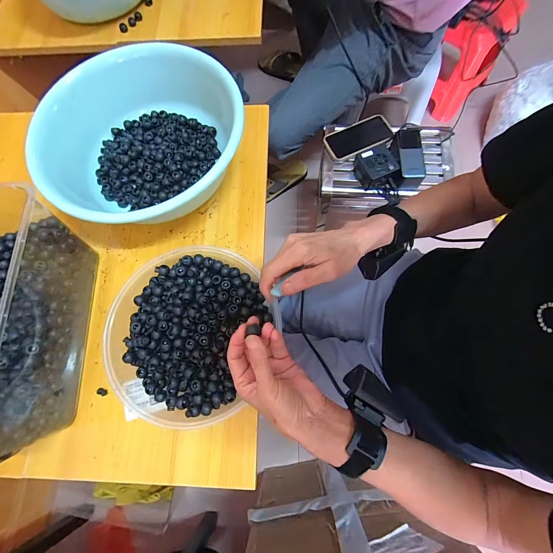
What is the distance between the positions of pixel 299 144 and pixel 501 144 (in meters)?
0.534

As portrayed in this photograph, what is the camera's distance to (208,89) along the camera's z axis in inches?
17.96

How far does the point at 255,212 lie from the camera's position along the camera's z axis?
1.467 feet

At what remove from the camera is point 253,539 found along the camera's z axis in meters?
0.484

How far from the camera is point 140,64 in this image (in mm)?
430

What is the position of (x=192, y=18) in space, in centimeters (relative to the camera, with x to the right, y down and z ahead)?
(-19.7, -60.3, 64.9)

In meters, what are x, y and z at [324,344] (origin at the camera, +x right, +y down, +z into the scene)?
(0.093, 0.131, 0.535)

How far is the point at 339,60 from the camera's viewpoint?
0.683 meters

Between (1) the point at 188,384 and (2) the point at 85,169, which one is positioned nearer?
(1) the point at 188,384

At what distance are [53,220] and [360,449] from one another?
441 millimetres

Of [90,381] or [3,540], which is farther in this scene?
[3,540]

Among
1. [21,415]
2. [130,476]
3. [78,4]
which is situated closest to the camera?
[21,415]

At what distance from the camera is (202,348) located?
0.365 m

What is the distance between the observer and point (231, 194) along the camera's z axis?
0.459 meters

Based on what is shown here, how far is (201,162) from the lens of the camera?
463 mm

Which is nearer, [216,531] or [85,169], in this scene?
[85,169]

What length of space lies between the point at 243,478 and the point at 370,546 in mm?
249

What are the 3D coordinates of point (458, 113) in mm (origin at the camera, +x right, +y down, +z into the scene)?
(681, -608, 1038)

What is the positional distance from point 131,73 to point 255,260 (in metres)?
0.356

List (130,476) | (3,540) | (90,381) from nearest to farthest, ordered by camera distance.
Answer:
(130,476) < (90,381) < (3,540)

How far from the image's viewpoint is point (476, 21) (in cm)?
82.5

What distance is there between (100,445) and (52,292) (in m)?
0.209

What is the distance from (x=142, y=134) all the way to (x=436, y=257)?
21.07 inches
